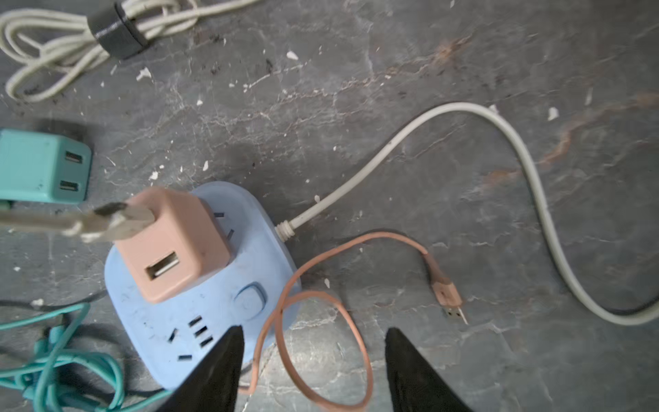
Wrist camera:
Operator: Is the green adapter left or right of the gripper, and by how much in inches?
Robot: From here, 6.6 inches left.
Operator: To aim at the green adapter, must I shift up or down in what my camera sees?
Robot: Up from the camera's view.
Operator: Does the TCP fall short of the green adapter after 7 inches along its heading?
Robot: no
